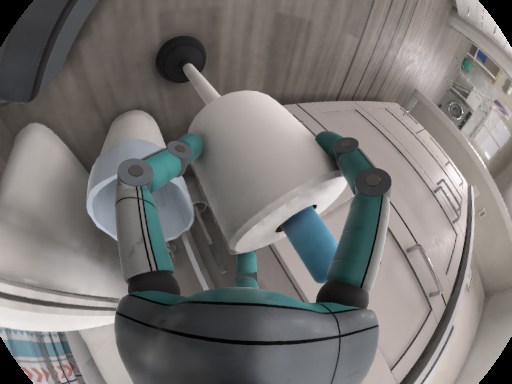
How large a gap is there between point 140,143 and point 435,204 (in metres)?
0.818

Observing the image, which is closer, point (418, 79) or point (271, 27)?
point (271, 27)

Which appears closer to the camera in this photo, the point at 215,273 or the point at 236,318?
the point at 236,318

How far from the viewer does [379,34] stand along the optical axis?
0.438 m

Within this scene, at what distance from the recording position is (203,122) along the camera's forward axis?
118mm

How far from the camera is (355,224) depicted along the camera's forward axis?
5.7 cm

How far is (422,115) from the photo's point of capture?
3.604 ft

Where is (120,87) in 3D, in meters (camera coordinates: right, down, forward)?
(-0.329, -0.254, 0.287)

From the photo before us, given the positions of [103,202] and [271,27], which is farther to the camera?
[271,27]

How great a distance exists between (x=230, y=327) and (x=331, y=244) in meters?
0.098

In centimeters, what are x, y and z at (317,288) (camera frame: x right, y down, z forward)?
(9.2, 14.4, 22.6)

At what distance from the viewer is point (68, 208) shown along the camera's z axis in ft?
0.848

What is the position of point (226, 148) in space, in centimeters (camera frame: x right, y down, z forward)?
(-1.7, -2.6, 10.1)

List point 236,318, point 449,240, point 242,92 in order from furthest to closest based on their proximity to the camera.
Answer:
point 449,240 → point 242,92 → point 236,318

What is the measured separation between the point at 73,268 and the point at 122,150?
0.726ft

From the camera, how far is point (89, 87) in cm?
23.0

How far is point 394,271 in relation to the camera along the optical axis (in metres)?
0.251

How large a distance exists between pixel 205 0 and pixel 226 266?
0.858 meters

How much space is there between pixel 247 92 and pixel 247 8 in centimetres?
40.3

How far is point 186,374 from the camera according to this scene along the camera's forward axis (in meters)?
0.016

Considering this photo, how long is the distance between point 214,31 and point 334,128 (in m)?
0.421

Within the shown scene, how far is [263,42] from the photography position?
0.375m

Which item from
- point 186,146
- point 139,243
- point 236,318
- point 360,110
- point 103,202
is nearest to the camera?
point 236,318
